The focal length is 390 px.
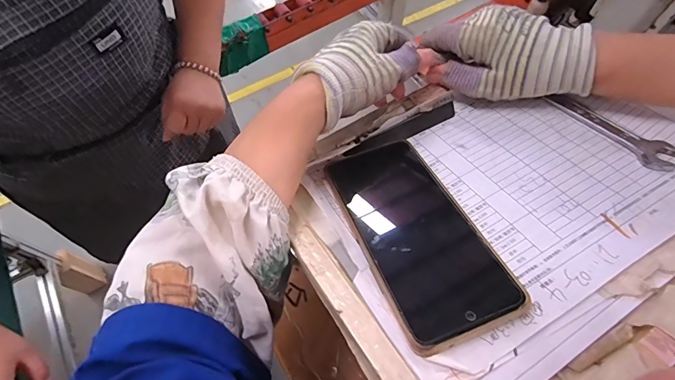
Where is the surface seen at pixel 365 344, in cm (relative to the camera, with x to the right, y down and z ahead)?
(1.6, 8.7, 21.9)

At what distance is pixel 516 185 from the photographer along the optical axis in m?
0.295

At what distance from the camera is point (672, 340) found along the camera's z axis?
0.199 m

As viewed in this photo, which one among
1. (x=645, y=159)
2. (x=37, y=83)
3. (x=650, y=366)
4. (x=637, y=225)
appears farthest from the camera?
(x=37, y=83)

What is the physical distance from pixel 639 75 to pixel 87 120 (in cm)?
58.2

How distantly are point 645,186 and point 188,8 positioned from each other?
567mm

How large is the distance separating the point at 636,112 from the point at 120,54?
1.778 ft

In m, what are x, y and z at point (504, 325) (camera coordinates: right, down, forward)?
(0.099, 0.080, 0.229)

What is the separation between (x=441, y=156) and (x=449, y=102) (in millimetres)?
71

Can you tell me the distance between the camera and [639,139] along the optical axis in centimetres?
30.0

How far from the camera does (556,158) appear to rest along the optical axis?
0.305 metres

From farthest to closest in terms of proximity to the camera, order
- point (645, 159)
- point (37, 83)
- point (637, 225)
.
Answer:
point (37, 83)
point (645, 159)
point (637, 225)

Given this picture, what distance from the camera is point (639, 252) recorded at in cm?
24.6

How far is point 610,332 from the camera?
216 millimetres

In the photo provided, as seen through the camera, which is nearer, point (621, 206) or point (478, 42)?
point (621, 206)

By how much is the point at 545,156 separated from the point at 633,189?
0.202ft

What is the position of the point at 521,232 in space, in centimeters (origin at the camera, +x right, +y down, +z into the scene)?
(12.7, 2.9, 26.8)

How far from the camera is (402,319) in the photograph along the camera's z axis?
230 millimetres

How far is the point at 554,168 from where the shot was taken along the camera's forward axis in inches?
11.78

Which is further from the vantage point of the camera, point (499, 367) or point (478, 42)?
point (478, 42)

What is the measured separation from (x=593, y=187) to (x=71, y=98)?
55.3 centimetres

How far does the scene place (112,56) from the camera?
470mm

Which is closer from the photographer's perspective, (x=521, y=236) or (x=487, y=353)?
(x=487, y=353)
